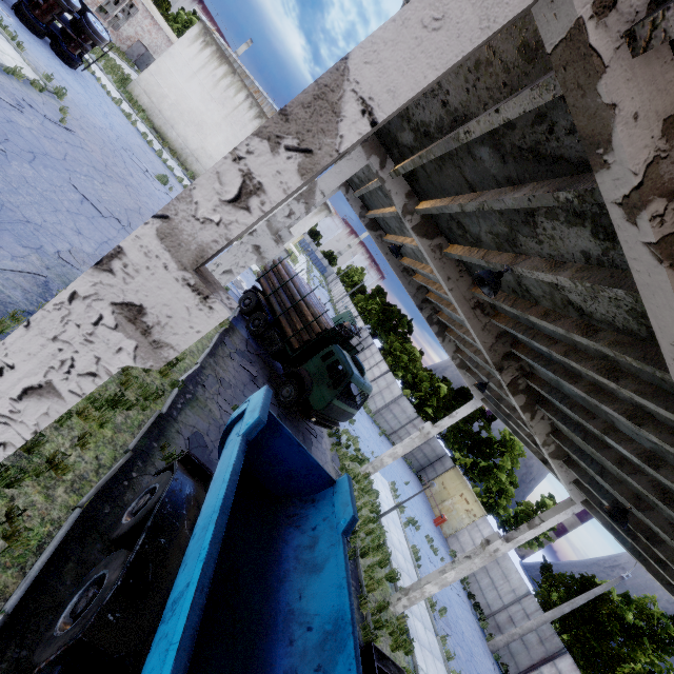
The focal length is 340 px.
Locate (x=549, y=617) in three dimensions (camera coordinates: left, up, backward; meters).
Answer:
(-12.01, -15.89, -19.08)

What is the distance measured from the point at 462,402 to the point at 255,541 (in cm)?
3097

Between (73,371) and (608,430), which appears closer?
(73,371)

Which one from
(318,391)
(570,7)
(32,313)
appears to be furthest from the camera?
(318,391)

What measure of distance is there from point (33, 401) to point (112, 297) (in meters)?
1.01

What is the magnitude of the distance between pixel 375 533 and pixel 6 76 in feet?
74.7

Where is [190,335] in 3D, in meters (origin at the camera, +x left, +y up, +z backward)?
(1.02, 0.01, -2.34)

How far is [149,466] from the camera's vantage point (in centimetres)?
714

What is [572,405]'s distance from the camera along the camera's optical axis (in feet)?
26.4

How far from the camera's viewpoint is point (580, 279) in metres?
4.15

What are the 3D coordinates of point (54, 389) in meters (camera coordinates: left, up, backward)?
(1.99, -0.37, -2.38)

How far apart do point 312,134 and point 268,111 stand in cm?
3072

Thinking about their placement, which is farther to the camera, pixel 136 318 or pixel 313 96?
pixel 136 318

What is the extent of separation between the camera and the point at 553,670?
18125 millimetres

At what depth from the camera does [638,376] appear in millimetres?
5160

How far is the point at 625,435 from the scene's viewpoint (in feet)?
22.4

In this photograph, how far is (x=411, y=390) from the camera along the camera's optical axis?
119 ft

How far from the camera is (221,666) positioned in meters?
4.04

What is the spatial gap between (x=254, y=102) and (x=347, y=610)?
1268 inches

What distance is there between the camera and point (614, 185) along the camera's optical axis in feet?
7.93

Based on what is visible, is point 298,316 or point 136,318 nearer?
point 136,318

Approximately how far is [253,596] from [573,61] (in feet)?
22.7

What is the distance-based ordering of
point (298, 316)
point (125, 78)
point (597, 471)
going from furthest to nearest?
point (125, 78) → point (298, 316) → point (597, 471)
